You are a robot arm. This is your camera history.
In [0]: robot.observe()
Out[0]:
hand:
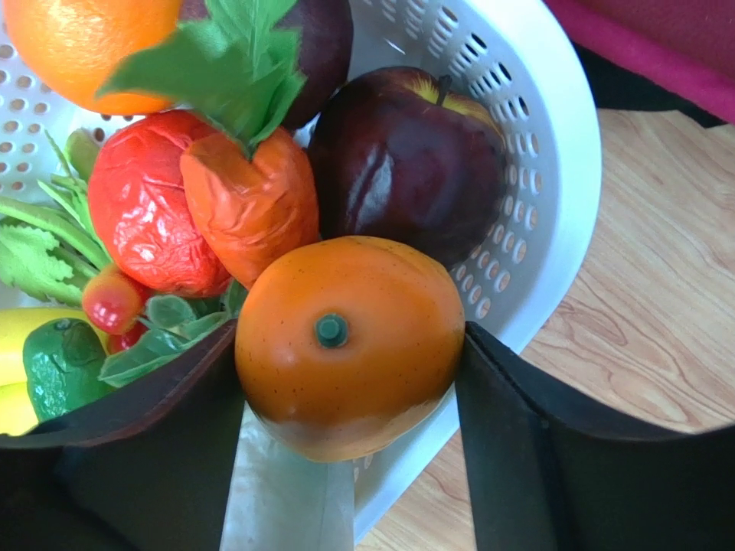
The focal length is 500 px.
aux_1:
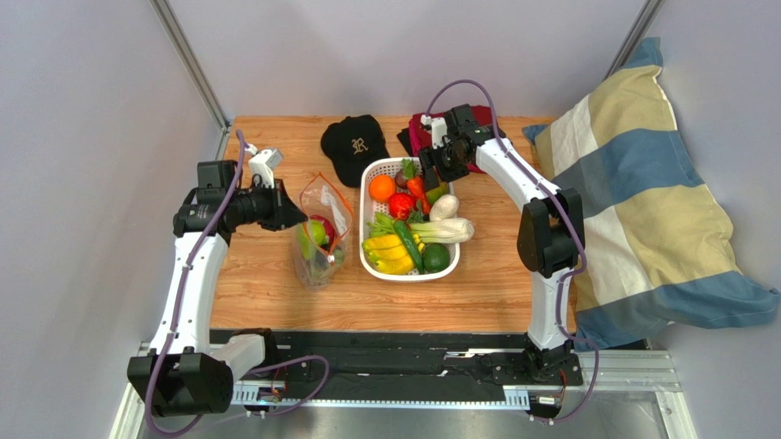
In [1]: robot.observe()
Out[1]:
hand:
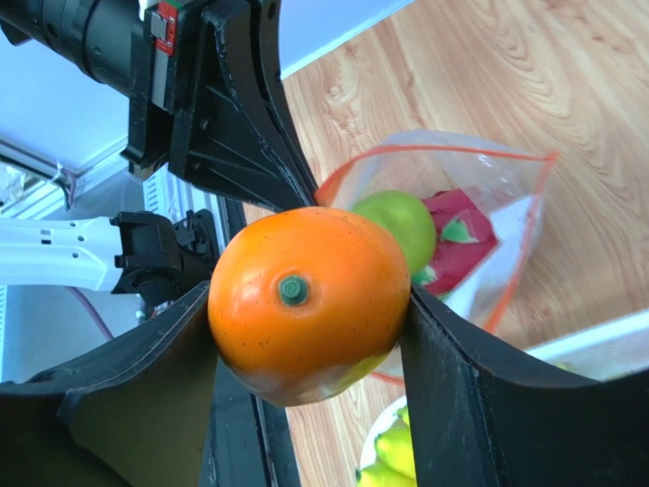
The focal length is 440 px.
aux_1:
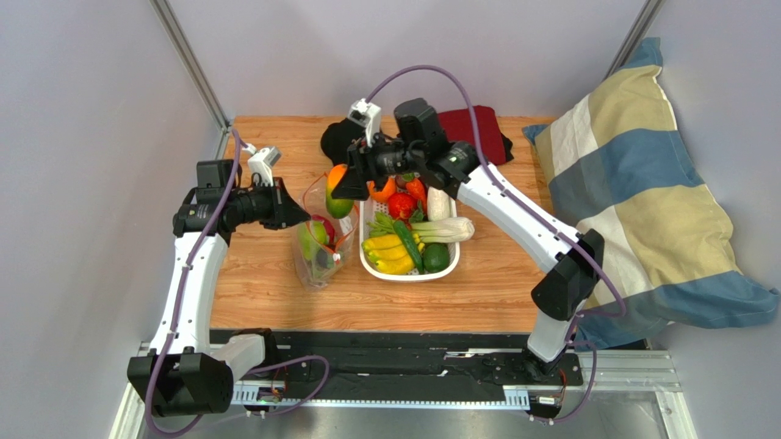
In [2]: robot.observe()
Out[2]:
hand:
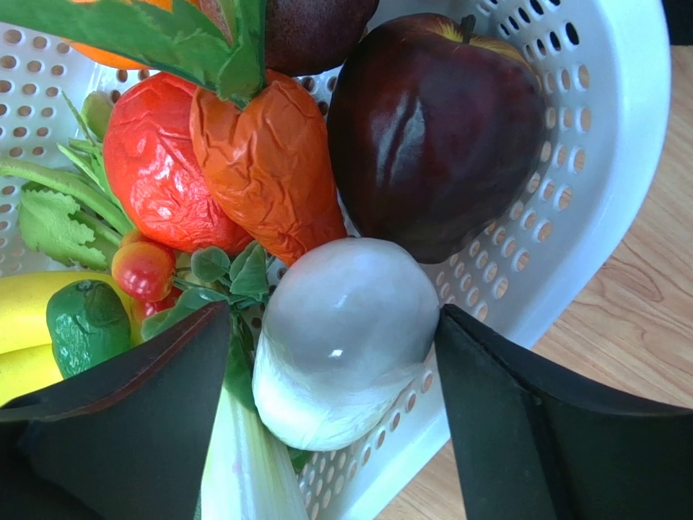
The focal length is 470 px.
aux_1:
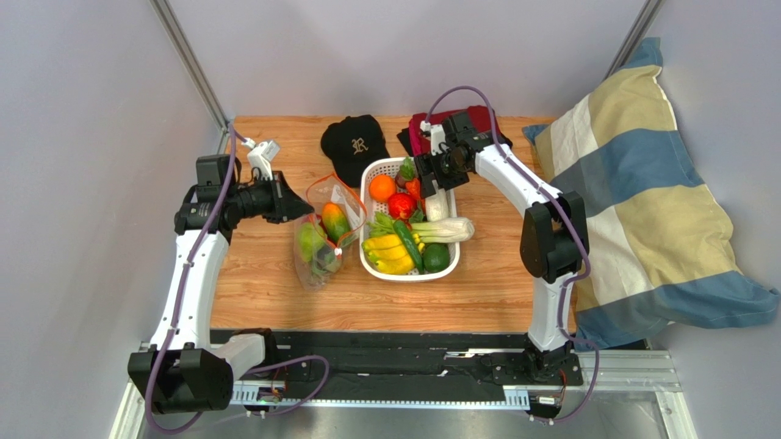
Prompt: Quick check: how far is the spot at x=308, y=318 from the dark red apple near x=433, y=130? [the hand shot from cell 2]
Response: Best guess: 6.5 centimeters.

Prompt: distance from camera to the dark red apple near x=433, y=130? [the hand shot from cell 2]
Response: Depth: 13.6 centimeters.

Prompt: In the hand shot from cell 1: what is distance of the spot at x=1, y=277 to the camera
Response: Approximately 37.0 centimeters.

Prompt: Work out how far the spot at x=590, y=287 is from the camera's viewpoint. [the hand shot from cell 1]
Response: It's about 38.6 centimeters away.

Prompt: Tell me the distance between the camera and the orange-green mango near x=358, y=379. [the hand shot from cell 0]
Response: Depth: 10.9 centimeters.

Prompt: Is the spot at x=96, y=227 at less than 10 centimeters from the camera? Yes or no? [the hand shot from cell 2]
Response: No.

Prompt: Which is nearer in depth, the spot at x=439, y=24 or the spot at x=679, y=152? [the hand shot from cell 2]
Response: The closer one is the spot at x=439, y=24.

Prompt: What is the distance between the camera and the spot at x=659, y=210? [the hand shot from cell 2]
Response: That's 20.3 centimeters.

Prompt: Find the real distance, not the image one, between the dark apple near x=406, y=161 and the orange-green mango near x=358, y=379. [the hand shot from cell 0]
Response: About 7.5 centimeters apart.

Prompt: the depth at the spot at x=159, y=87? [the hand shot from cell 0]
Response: Estimated at 11.8 centimeters.

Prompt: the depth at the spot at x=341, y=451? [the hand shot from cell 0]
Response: About 12.3 centimeters from the camera.

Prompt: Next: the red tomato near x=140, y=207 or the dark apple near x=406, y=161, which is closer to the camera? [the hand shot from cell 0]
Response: Closer: the dark apple

